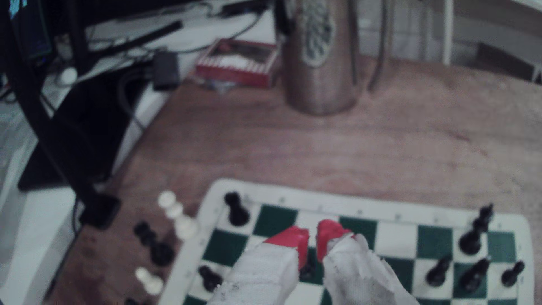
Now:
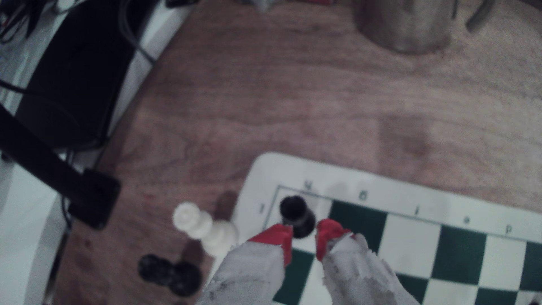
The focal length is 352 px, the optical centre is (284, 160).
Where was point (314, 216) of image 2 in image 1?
[249, 213]
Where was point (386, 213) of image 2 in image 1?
[298, 210]
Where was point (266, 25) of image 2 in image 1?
[224, 103]
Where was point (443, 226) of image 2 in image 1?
[340, 216]
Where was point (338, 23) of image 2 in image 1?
[273, 99]
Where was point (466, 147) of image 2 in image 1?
[360, 168]
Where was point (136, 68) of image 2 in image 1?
[131, 132]
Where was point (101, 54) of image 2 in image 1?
[104, 119]
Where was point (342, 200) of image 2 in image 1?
[268, 203]
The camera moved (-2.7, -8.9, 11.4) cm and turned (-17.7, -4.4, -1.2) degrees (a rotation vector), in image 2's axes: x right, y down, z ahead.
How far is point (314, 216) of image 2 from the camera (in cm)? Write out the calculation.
In image 1: (249, 213)
Lens distortion: small
Without the rotation = (249, 213) rotated by (17.7, 4.4, 1.2) degrees = (276, 103)
Shift in y = 103 - 216 = -113 px
Pixels from centre = 103 - 160 = -57 px
Depth = (focal length * move down - pixels from centre * move ahead) / shift = (352 * (-8.9) - (-57) * 11.4) / (-113) = (-3132.8 - (-649.8)) / (-113) = -2483 / (-113) = 22.0 cm
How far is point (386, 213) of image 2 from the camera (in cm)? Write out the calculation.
In image 1: (298, 210)
Lens distortion: small
Without the rotation = (298, 210) rotated by (17.7, 4.4, 1.2) degrees = (326, 101)
Shift in y = 101 - 213 = -112 px
Pixels from centre = 101 - 160 = -59 px
Depth = (focal length * move down - pixels from centre * move ahead) / shift = (352 * (-8.9) - (-59) * 11.4) / (-112) = (-3132.8 - (-672.6)) / (-112) = -2460.2 / (-112) = 22.0 cm
